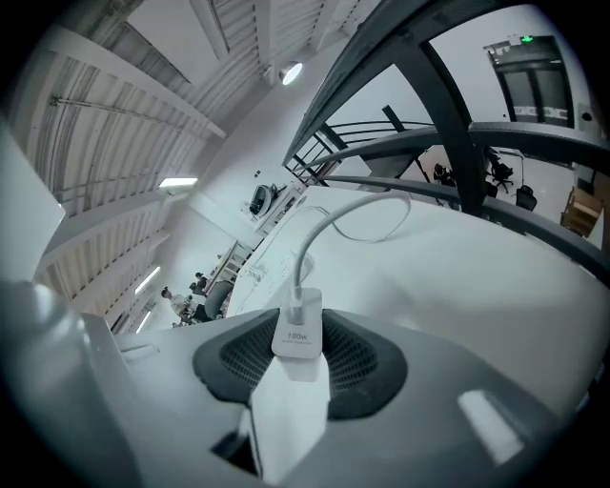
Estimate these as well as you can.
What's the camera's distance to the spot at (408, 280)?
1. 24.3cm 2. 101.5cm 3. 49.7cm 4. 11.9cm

4

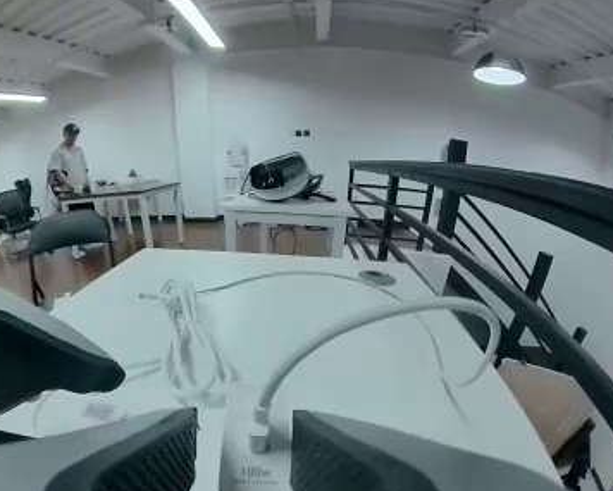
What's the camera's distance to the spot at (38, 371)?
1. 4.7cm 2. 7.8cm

2

